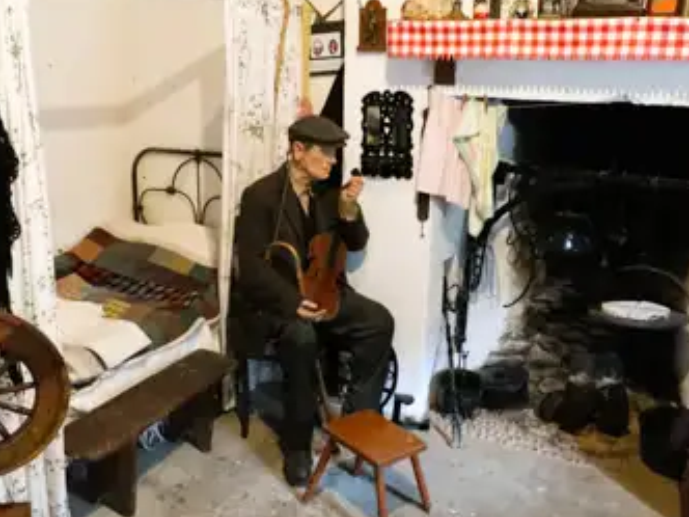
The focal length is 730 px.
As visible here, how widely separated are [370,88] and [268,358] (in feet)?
4.30

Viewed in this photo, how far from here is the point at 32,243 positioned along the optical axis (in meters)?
2.11

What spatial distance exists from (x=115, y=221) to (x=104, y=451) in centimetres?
176

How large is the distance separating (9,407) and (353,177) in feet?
5.41

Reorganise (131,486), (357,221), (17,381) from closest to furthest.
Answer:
(17,381) → (131,486) → (357,221)

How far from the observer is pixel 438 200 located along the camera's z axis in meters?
3.08

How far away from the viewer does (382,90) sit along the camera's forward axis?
3.02 meters

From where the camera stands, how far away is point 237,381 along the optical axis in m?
3.23

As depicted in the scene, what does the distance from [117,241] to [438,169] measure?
5.45ft

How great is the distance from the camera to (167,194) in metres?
3.92

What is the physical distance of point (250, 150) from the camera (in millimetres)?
3083

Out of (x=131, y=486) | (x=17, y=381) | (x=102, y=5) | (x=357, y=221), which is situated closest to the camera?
(x=17, y=381)

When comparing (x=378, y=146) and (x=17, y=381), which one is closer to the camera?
(x=17, y=381)

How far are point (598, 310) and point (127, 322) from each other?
1939 millimetres

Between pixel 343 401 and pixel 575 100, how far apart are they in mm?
1504

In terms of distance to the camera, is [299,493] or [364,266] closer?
[299,493]

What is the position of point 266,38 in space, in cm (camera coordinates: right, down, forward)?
(-33, -93, 304)

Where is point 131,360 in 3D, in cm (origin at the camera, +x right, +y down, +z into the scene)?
(-81, 38, 274)

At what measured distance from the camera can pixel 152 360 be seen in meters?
2.85

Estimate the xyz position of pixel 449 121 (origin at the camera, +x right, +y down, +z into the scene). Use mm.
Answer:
(413, -546, 2909)

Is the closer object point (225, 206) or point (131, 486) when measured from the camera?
point (131, 486)

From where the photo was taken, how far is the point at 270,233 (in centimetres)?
285

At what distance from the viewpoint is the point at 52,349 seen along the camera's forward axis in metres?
1.69
